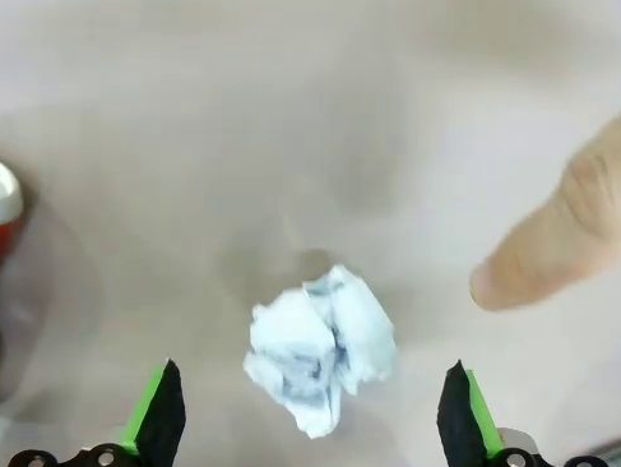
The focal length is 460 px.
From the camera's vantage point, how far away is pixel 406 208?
0.166 m

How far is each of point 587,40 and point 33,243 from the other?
234 mm

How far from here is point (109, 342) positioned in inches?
6.66

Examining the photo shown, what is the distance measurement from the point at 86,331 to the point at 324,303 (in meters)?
0.099

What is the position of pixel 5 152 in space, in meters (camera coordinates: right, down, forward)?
(-0.113, -0.032, 0.145)

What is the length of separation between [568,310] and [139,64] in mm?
202

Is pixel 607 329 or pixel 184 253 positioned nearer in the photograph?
pixel 184 253

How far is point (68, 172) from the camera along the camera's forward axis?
15.0cm

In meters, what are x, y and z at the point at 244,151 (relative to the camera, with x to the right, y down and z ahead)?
(-0.022, -0.028, 0.155)

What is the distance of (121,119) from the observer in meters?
0.148

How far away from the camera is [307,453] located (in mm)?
193

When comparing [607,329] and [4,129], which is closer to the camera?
[4,129]

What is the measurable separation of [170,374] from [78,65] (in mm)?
109

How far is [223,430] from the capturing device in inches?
7.31

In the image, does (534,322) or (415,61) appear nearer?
(415,61)

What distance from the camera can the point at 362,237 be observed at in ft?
0.551

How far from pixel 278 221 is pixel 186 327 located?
5.5 centimetres

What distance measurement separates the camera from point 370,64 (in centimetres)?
15.1

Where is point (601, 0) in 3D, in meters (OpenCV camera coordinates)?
(0.122, -0.099, 0.149)

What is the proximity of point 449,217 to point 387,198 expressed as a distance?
2.6 cm

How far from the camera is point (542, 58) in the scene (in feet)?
0.509
